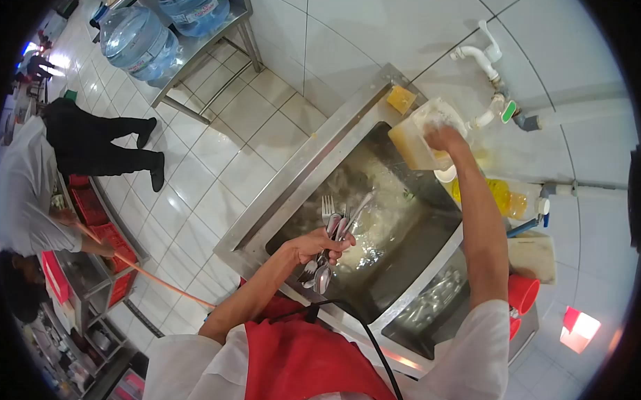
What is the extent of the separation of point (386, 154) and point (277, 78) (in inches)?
38.62

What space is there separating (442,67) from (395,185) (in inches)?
17.91

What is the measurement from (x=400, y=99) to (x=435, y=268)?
504 millimetres

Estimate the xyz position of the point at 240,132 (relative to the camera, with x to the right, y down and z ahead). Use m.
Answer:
(-0.513, -0.435, 1.251)

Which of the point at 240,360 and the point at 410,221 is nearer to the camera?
the point at 240,360

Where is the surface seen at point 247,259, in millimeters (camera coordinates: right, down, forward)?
(-184, 150, 501)

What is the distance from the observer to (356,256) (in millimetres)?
752

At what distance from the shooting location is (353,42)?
509 millimetres

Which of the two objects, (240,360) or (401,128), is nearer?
(240,360)

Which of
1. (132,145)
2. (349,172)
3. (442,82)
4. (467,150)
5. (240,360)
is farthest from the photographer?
(132,145)

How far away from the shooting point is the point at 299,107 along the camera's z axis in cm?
127.8

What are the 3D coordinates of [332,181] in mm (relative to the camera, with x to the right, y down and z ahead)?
(43, -67, 756)

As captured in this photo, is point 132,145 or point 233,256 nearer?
point 233,256

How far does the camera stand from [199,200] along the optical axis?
1.25 metres

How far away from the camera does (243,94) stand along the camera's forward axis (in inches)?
47.75

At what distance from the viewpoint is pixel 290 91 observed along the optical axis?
4.119 feet

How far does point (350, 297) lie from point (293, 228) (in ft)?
1.06

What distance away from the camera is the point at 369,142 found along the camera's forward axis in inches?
26.42

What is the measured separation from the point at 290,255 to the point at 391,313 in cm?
39.4

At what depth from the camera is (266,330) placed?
10.87 inches

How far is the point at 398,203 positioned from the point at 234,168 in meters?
1.00

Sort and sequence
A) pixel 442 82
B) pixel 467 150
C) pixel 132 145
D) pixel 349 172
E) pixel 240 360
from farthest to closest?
pixel 132 145 > pixel 349 172 > pixel 442 82 > pixel 467 150 > pixel 240 360

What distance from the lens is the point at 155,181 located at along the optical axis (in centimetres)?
117.7
